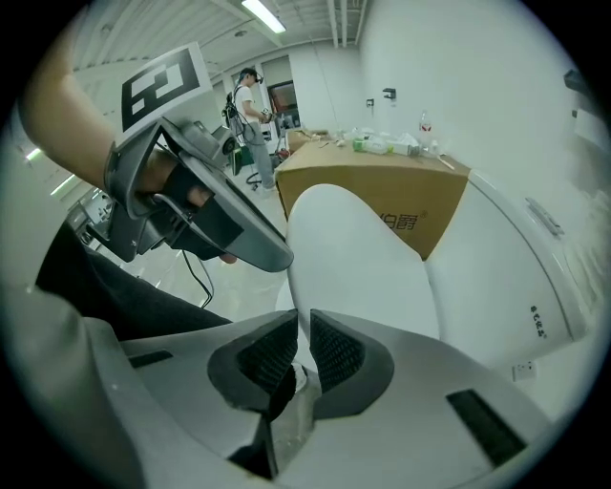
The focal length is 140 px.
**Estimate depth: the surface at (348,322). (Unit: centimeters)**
8.4

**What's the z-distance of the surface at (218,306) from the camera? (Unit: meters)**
0.812

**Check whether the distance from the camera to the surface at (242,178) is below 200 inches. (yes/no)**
yes

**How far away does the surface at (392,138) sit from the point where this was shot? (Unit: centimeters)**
56.6

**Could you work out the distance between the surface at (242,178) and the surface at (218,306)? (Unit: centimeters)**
250.4

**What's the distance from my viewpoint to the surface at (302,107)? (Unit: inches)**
102.7

